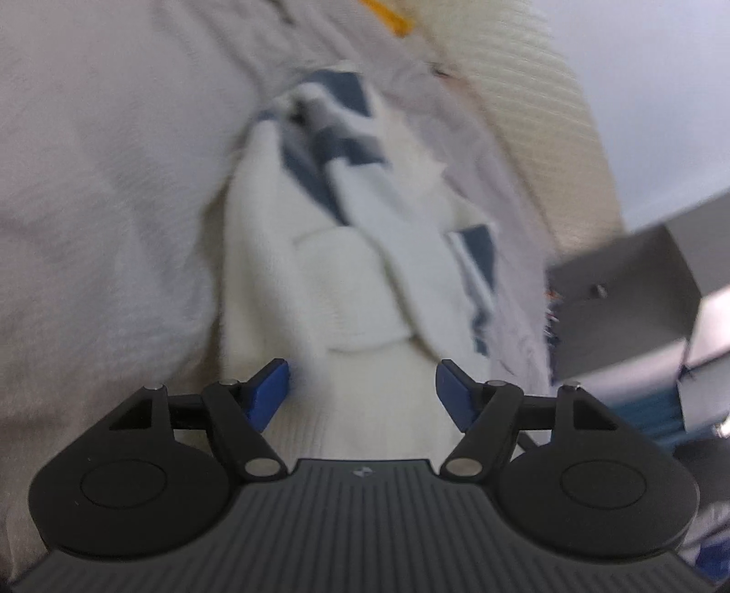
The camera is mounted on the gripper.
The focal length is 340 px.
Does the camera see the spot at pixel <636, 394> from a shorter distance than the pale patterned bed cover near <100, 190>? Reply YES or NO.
NO
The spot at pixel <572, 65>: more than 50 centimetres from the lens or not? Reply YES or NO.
YES
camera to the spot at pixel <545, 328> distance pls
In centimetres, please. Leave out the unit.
107.8
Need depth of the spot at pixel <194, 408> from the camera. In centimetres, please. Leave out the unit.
8.6
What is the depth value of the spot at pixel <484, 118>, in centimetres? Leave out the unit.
98.9
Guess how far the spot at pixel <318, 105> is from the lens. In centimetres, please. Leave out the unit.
33.5
